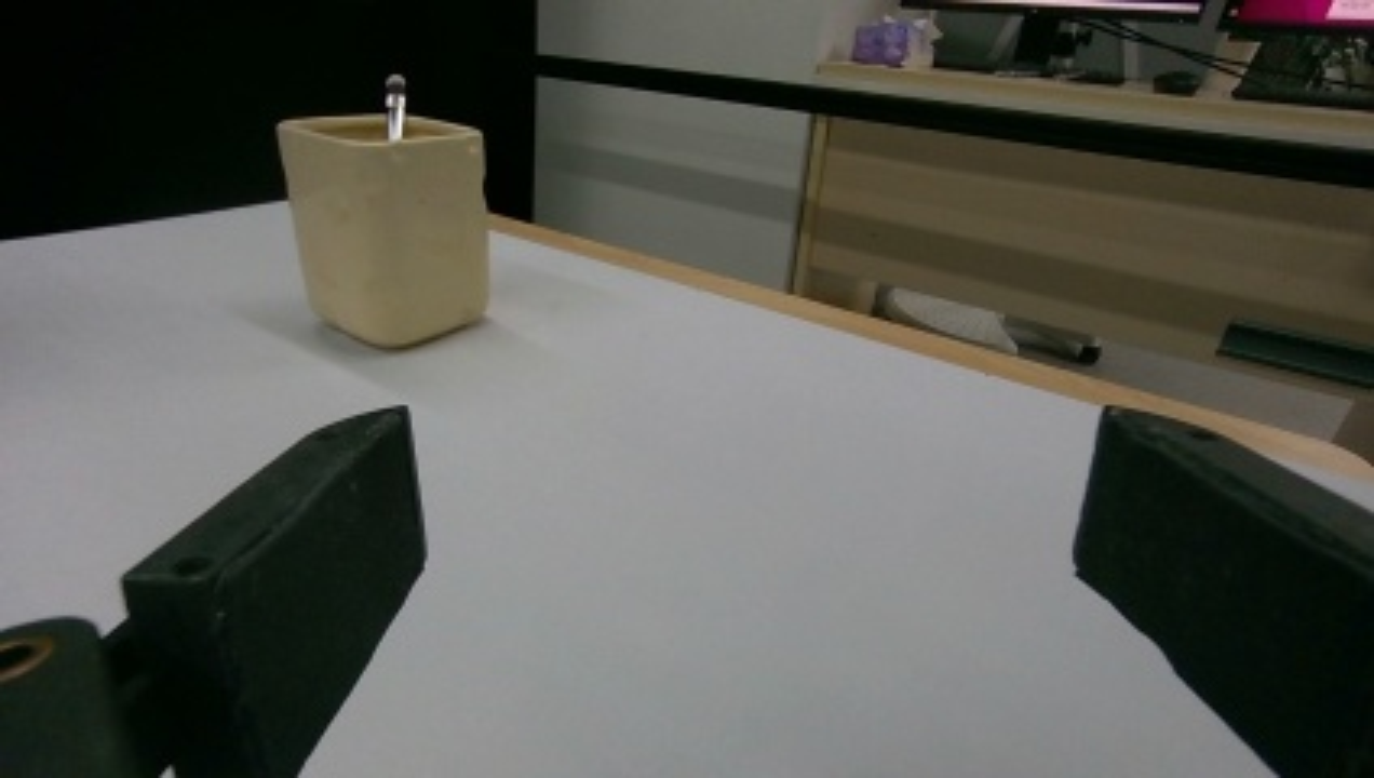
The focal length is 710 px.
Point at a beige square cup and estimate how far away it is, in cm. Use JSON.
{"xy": [387, 202], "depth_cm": 33.9}
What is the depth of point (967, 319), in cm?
192.8
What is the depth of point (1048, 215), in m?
1.301
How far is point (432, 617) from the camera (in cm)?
21.4
